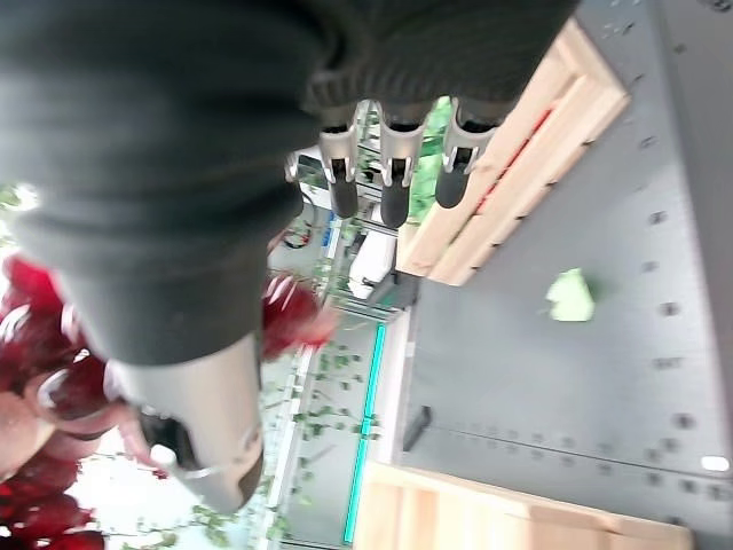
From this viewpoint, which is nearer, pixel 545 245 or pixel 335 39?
pixel 335 39

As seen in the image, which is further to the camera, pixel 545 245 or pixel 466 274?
pixel 466 274

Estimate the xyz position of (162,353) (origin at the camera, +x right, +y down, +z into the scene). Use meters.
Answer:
(-0.033, 0.011, 0.065)

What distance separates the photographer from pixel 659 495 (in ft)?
0.93

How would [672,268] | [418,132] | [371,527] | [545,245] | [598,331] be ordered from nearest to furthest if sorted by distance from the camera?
[418,132], [672,268], [598,331], [545,245], [371,527]

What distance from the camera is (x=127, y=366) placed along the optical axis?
0.217ft

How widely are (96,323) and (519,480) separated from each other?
49.8cm

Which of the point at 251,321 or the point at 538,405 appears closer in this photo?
the point at 251,321

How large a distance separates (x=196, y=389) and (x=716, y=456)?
35.8 centimetres

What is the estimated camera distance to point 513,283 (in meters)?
0.57

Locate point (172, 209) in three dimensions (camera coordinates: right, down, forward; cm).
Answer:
(-2.5, -1.2, 5.2)

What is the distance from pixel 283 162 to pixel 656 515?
1.277 feet

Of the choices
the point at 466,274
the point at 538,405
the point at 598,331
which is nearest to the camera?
the point at 598,331

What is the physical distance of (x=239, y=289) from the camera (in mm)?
65

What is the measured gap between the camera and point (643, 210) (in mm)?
384

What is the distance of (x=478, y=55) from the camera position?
7.2 cm

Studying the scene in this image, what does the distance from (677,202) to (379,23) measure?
16.87 inches

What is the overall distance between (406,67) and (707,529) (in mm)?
361

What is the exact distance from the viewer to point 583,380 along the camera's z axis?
39.0cm

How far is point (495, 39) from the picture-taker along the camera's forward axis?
0.07 meters

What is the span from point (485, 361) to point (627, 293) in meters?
0.25

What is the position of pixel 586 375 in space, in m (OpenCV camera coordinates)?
(0.254, 0.089, 0.389)

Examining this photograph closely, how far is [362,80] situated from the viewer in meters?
0.07
